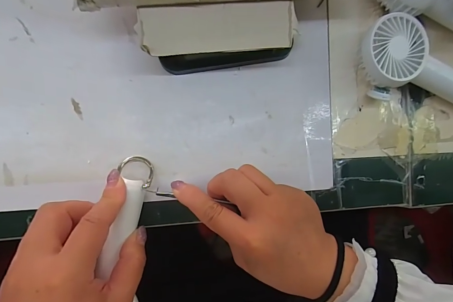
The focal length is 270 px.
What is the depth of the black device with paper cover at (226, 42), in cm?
22.8
